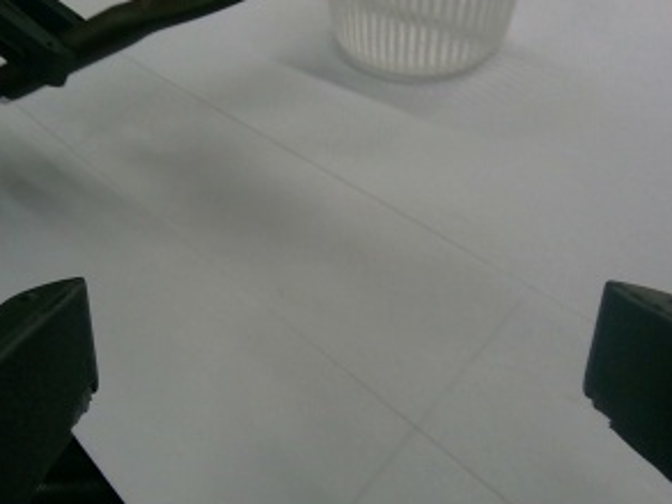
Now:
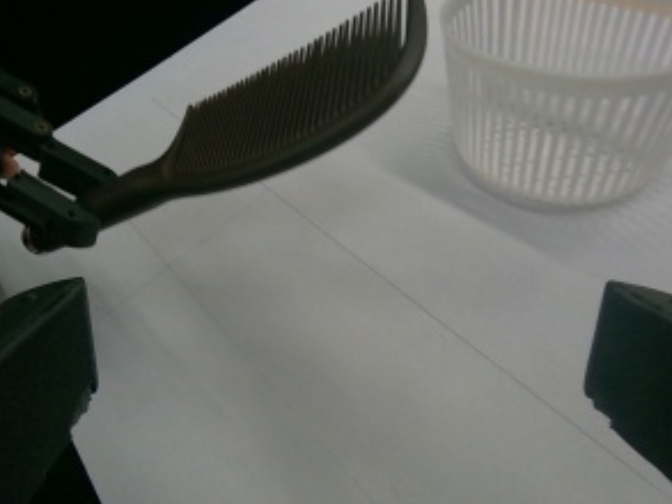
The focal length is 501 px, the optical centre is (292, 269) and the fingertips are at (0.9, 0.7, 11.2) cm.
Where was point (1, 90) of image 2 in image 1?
out of view
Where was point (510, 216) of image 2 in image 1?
[380, 88]
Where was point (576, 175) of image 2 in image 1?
[430, 48]
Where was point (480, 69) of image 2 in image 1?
out of view
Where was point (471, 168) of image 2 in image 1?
[347, 51]
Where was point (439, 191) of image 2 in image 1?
[321, 74]
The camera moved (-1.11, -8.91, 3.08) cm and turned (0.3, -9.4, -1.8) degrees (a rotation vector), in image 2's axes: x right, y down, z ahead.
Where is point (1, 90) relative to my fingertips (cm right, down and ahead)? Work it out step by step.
Same point in image 1: out of view, so can't triangulate
Depth by eye ≈ 22.8 cm
Right of the camera ≈ -13.4 cm
Down from the camera ≈ -8.3 cm
From the fingertips = (right, down, depth) - fingertips = (-13.4, -8.3, 22.8) - (0.9, 0.7, 11.2) = (-14.3, -9.0, 11.6) cm
Would closing now pinch that exact spot? no
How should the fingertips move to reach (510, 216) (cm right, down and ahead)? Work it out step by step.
Same point in image 1: (380, 88)
Lens distortion: small
With the camera's turn undone = (380, 88) rotated by (-0.3, 9.4, 1.8) degrees = (474, 87)
Disparity in y = 87 - 216 = -129 px
Pixels from centre = 87 - 269 = -182 px
Depth = (focal length · move down - pixels from centre · move ahead) / disparity = (501 · (-8.91) - (-182) · 3.08) / (-129) = (-4463.91 - (-560.56)) / (-129) = -3903.35 / (-129) = 30.3 cm
Right of the camera = (x - centre x) · depth / focal length = (510 - 292) · 30.3 / 501 = 13.2 cm
Down from the camera = (y - centre y) · depth / focal length = (216 - 269) · 30.3 / 501 = -3.2 cm
From the fingertips = (right, down, depth) - fingertips = (13.2, -3.2, 30.3) - (0.9, 0.7, 11.2) = (12.3, -3.9, 19.1) cm
Would closing now pinch that exact spot? no
